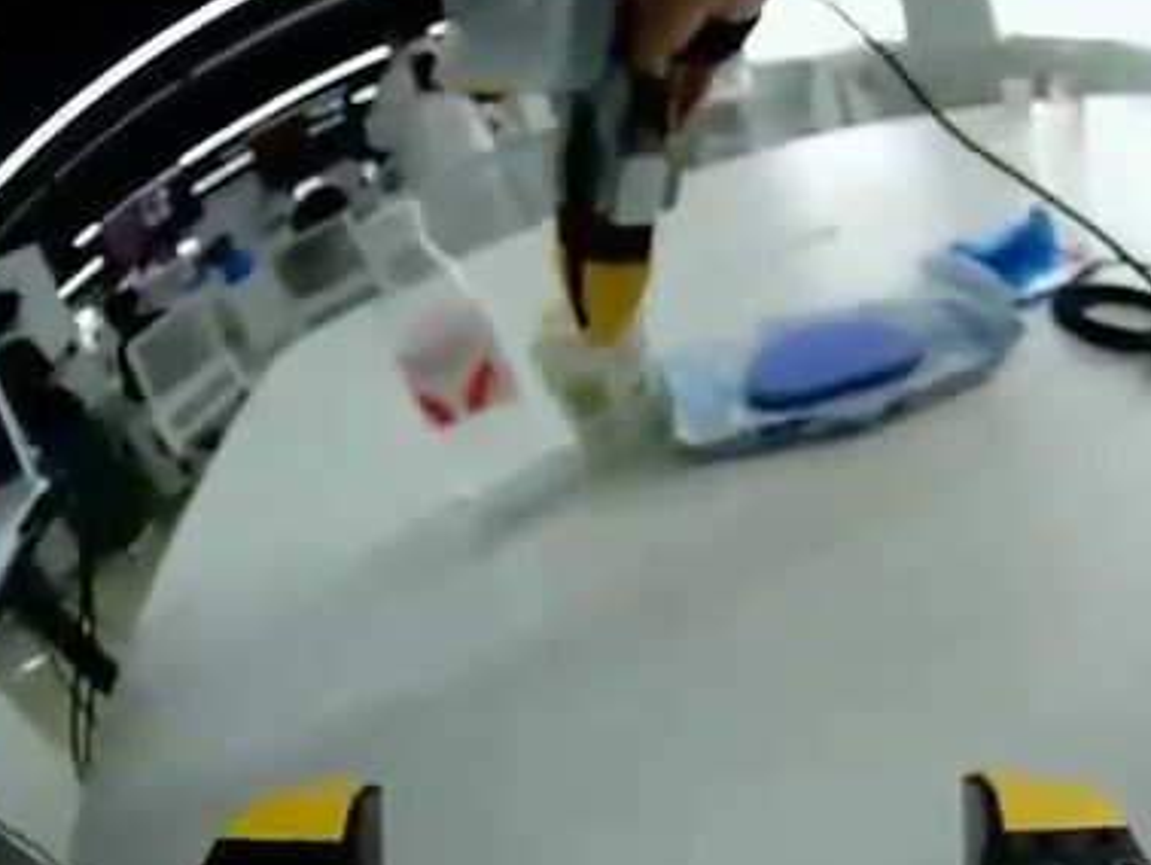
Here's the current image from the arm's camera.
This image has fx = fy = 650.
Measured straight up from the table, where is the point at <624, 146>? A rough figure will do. 0.17 m
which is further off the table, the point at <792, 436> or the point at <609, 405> The point at <609, 405>
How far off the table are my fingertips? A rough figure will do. 0.08 m
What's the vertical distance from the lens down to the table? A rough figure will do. 0.20 m
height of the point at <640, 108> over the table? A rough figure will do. 0.18 m
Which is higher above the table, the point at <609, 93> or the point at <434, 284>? The point at <609, 93>
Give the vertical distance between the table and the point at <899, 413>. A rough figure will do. 0.00 m
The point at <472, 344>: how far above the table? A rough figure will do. 0.10 m
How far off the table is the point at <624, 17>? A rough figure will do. 0.23 m
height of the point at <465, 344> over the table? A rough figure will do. 0.10 m
